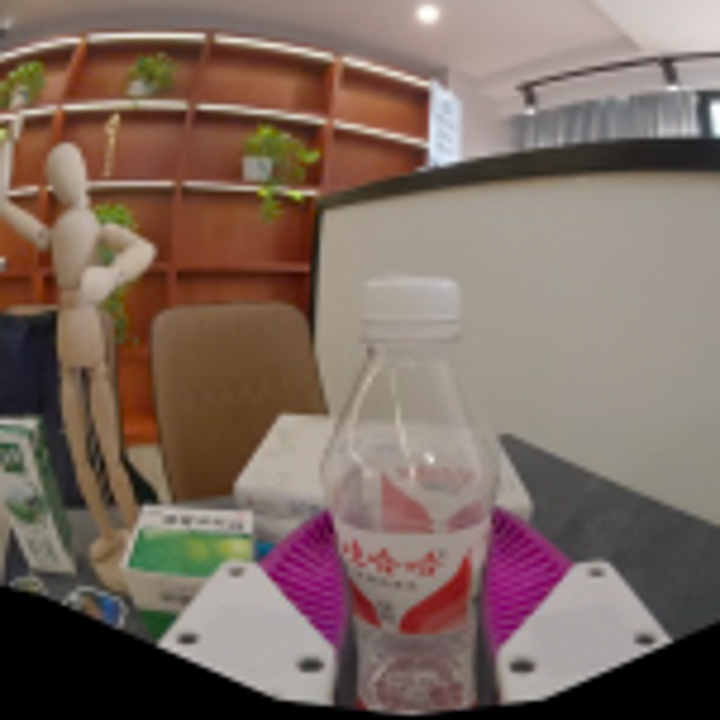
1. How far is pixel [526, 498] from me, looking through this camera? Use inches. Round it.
Somewhere near 12 in.
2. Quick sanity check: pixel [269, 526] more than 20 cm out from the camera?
yes
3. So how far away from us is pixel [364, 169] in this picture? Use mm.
About 2416 mm.
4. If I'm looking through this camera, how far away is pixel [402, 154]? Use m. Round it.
Roughly 2.51 m.
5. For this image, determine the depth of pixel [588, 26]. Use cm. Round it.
Estimated at 142 cm.
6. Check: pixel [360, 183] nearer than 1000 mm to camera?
no
